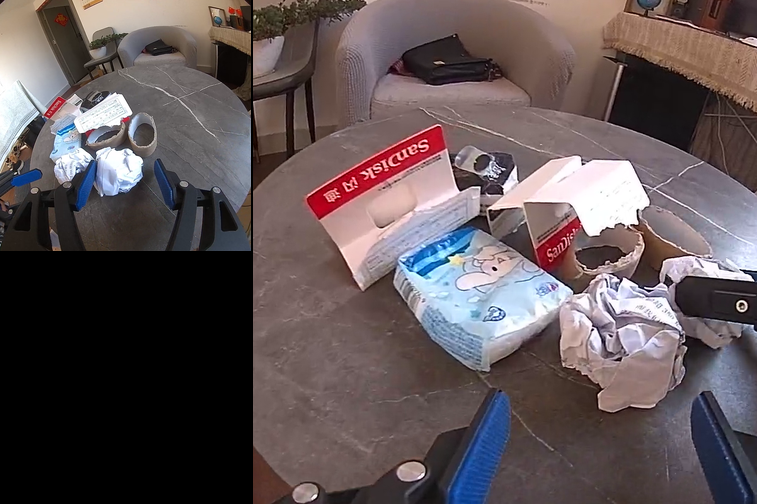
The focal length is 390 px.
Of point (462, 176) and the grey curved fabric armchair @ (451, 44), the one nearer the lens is point (462, 176).
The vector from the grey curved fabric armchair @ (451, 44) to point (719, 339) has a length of 1.475 meters.
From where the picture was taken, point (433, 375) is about 0.156 meters away.
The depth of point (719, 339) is 0.167 meters.
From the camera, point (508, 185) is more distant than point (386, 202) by 0.046 meters.
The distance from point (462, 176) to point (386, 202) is 0.062 meters.
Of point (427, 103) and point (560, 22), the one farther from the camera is point (560, 22).
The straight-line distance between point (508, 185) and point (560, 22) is 1.626 meters.
